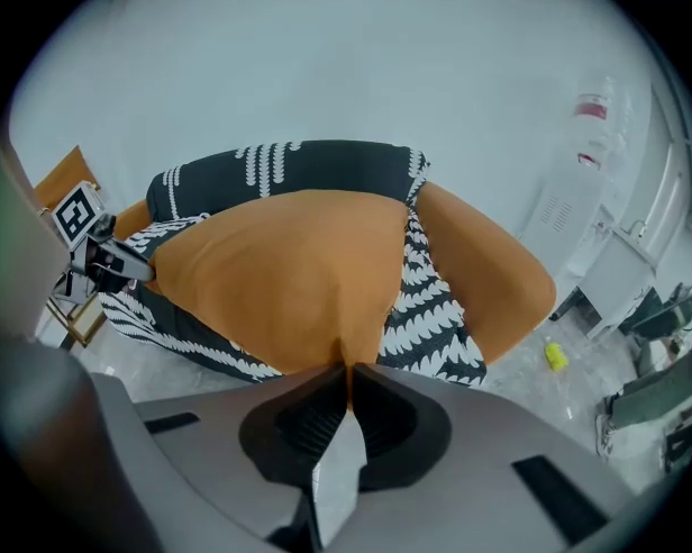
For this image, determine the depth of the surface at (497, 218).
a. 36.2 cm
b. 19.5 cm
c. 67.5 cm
c
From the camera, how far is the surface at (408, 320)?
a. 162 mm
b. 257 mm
b
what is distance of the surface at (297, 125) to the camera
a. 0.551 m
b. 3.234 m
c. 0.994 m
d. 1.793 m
a
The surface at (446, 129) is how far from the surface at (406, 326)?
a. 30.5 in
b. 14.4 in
a
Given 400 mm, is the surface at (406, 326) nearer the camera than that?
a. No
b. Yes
b
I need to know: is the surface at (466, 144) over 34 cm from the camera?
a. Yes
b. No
a
